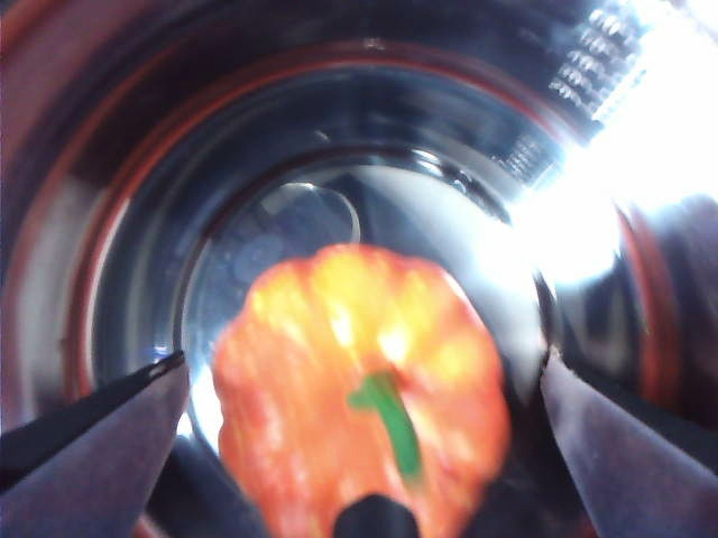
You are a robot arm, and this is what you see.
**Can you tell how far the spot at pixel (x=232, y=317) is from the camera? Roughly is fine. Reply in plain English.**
The spot at pixel (x=232, y=317) appears at a camera distance of 15 cm.

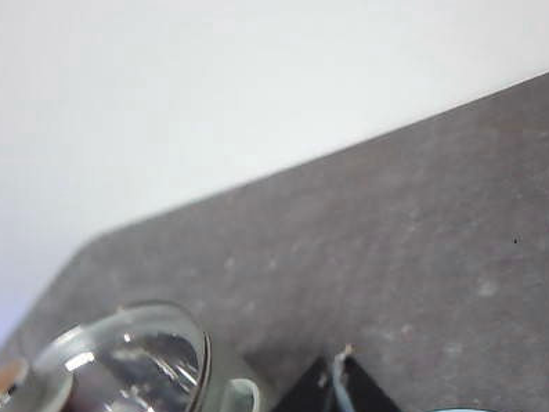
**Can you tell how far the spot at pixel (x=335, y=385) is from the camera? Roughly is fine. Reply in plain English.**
The spot at pixel (x=335, y=385) appears at a camera distance of 11 cm.

